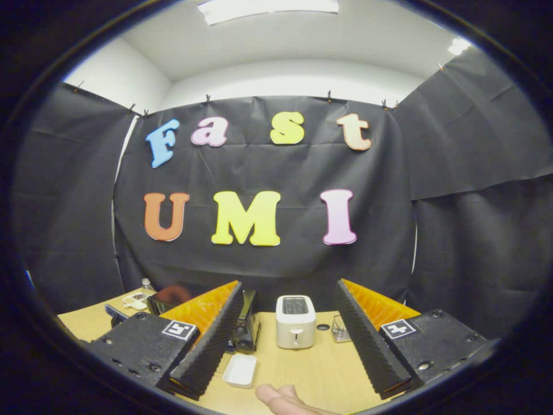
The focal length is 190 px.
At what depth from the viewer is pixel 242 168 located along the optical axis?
3.162ft

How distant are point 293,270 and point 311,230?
0.237m

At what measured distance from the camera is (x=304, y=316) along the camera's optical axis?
18.24 inches

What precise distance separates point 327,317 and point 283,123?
117.2cm

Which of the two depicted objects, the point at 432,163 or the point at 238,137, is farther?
the point at 238,137

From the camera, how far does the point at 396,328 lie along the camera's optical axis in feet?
0.186

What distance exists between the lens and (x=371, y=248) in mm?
830

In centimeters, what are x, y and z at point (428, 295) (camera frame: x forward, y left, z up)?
(56.9, -74.0, -48.8)

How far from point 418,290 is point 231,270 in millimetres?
1001

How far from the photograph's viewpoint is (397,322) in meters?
0.061

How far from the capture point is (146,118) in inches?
40.22

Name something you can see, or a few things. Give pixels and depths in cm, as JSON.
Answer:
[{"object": "oven", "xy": [245, 325], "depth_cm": 40.5}]

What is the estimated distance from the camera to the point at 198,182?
94.3 cm

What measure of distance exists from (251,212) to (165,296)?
0.605 metres

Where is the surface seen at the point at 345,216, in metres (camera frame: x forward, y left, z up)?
(0.857, -0.336, -0.050)

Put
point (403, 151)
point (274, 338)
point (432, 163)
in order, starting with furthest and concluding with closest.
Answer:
point (403, 151), point (432, 163), point (274, 338)

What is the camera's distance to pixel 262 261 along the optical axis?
0.871 m

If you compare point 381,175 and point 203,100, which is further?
point 203,100
